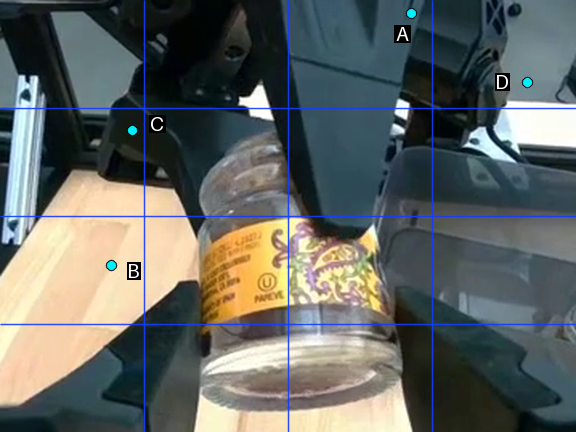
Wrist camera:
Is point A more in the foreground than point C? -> Yes.
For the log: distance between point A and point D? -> About 2.443 m.
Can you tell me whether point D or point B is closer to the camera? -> Point B.
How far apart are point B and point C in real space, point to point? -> About 0.296 m.
